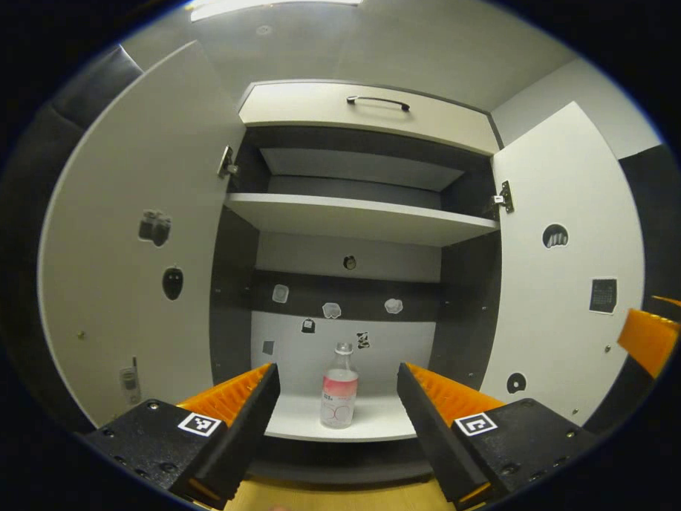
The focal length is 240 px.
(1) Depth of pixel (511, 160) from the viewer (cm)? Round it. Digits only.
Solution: 29
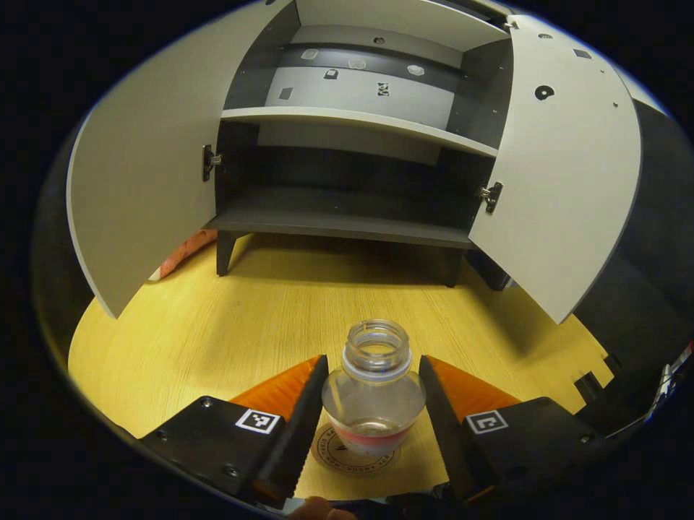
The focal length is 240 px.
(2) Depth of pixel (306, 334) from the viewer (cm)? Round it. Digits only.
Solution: 29
